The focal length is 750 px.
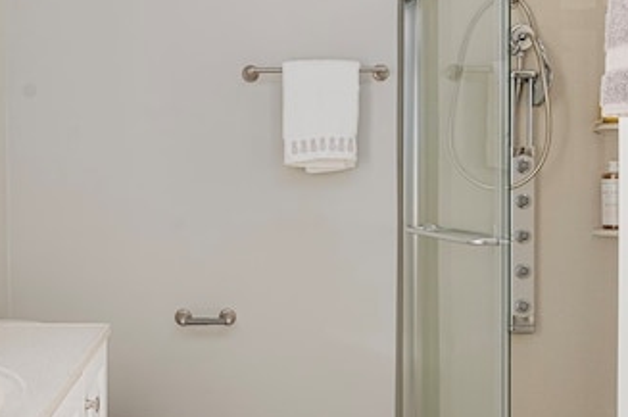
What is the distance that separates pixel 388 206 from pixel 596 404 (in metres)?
0.95

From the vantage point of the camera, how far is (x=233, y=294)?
103 inches

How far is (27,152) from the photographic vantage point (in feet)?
8.13

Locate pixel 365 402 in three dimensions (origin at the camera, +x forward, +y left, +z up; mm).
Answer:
(2681, -173, -678)

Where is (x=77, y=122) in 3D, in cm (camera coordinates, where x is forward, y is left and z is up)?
(251, 82, 30)

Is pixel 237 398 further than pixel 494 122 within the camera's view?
Yes

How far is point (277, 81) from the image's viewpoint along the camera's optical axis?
2609 mm

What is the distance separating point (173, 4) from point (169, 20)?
0.18 feet

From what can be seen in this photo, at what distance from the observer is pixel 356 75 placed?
8.34ft

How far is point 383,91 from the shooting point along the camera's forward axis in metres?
2.66

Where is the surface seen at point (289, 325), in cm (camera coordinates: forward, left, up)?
(264, 9, -41)

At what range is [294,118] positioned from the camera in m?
2.50

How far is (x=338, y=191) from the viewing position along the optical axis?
2.64m

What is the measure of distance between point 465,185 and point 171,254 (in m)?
1.00

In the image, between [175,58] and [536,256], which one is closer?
[536,256]

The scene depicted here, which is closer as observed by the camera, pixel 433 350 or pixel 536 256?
pixel 536 256

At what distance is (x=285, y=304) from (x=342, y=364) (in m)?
0.29

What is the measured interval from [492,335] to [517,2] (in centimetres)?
87

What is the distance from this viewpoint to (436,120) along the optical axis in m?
2.51

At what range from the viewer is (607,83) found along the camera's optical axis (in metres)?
1.17

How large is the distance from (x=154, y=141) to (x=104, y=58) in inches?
13.1
